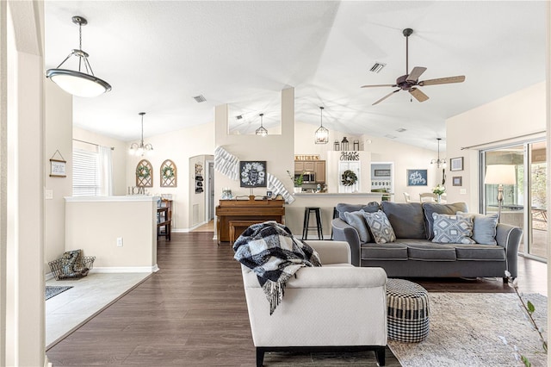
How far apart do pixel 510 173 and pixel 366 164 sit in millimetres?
4872

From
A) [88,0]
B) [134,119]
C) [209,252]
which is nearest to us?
[88,0]

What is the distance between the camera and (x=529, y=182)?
15.5ft

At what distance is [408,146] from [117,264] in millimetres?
8841

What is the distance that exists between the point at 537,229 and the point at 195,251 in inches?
223

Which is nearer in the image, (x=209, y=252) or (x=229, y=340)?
(x=229, y=340)

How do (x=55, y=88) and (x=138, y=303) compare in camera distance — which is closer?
(x=138, y=303)

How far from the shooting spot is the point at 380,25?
139 inches

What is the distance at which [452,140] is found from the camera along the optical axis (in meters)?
6.20

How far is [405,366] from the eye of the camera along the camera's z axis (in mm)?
1840

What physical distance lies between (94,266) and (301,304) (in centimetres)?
333

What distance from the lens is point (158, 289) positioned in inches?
129

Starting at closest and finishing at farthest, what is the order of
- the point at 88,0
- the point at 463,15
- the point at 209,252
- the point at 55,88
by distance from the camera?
the point at 88,0 → the point at 463,15 → the point at 55,88 → the point at 209,252

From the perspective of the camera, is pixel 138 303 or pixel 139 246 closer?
pixel 138 303

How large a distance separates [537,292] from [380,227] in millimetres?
1700

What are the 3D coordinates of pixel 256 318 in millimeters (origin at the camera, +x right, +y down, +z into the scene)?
(-117, 851, 1822)

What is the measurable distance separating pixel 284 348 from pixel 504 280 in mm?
3013

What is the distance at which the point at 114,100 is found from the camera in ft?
15.9

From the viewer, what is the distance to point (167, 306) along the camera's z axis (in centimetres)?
280

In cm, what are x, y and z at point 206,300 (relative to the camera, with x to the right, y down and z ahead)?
(-70, 118, 292)

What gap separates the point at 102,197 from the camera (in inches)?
152

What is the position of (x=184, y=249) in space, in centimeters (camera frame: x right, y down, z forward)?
(-167, 121, 529)

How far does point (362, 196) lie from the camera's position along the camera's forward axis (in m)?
6.14
